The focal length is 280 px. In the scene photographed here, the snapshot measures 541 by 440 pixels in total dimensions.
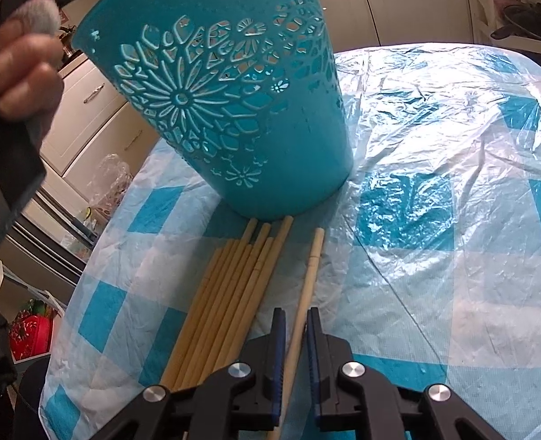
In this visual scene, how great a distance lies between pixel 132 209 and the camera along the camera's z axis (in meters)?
0.272

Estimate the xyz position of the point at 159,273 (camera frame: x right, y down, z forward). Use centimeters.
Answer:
(-8.5, 3.8, 19.3)

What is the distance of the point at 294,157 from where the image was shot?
14.1 cm

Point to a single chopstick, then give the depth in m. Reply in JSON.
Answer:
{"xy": [304, 300], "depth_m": 0.130}

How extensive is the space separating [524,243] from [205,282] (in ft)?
0.603

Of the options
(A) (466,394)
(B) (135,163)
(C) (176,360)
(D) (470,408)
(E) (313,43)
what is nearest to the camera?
(D) (470,408)

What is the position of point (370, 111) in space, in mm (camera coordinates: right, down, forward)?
(82, -94, 210)

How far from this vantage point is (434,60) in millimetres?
232

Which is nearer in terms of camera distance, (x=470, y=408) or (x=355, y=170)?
(x=470, y=408)

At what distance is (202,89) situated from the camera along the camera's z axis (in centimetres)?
10.2

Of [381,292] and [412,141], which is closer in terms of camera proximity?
[381,292]

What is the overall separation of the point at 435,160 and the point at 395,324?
0.110 metres

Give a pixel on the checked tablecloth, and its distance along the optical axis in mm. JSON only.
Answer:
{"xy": [498, 264], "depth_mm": 97}

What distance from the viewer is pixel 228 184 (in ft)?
0.514

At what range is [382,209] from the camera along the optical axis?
0.147 meters

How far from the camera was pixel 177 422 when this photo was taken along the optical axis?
0.058 m

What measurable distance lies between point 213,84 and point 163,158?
23.7 cm

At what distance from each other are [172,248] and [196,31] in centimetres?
16.0

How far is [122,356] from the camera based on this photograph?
15.8 cm
